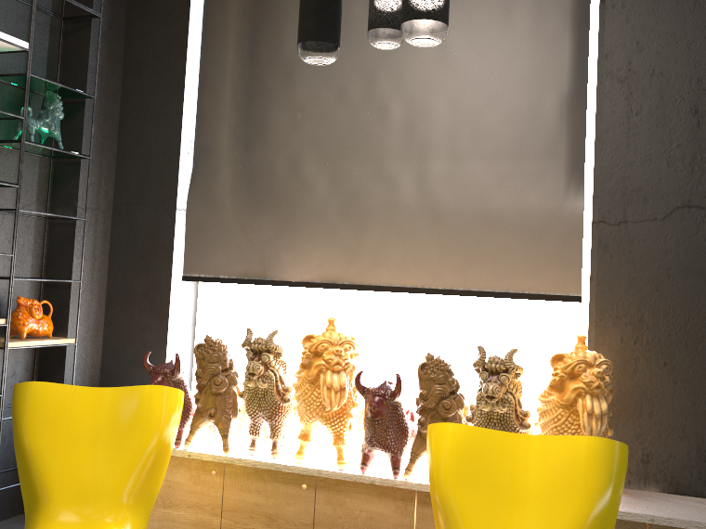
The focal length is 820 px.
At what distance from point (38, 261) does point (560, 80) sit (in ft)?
9.61

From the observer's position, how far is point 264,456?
3781mm

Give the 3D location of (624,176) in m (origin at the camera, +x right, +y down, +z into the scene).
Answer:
(1.19, -0.39, 3.56)

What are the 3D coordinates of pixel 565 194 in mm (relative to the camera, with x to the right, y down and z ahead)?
(1008, -333, 3865)

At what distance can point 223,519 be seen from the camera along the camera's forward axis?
3770 millimetres

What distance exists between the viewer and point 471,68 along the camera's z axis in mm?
4068

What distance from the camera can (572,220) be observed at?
3840 millimetres

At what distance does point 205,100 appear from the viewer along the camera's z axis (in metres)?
4.63

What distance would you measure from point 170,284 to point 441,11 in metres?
2.99

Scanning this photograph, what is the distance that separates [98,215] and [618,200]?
9.36 feet

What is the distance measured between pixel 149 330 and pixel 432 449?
2.43 m

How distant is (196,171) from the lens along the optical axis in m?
4.63

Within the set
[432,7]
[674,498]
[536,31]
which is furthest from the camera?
[536,31]

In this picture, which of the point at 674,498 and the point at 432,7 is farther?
the point at 674,498

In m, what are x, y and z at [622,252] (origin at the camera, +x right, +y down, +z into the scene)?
(1.18, -0.05, 3.55)

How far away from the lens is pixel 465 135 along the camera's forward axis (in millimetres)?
4062

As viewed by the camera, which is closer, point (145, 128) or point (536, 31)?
point (536, 31)

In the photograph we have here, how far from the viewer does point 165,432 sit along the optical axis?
3252 millimetres

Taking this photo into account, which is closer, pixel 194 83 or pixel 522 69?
pixel 522 69

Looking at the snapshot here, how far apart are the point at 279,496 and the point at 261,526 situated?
0.53 ft

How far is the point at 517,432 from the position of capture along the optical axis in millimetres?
3323

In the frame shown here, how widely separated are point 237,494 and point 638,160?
7.60 feet

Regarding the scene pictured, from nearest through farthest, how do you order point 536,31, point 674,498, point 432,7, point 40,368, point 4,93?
point 432,7 → point 674,498 → point 536,31 → point 4,93 → point 40,368
